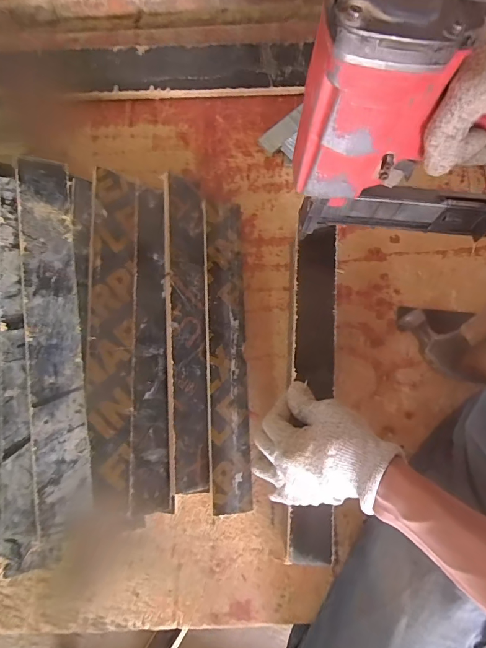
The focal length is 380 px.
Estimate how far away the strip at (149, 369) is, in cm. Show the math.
Edges: (153, 189), (151, 512)
Physical span ≈ 36.5 cm
Span in the image = √((153 - 151)² + (512 - 189)²) = 323 px
Distance = focal length · physical span / span in the image = 380 · 36.5 / 323 = 42.9 cm
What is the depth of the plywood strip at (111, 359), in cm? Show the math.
Edges: (114, 172), (105, 505)
Physical span ≈ 35.6 cm
Span in the image = √((114 - 105)² + (505 - 172)²) = 333 px
Distance = focal length · physical span / span in the image = 380 · 35.6 / 333 = 40.6 cm
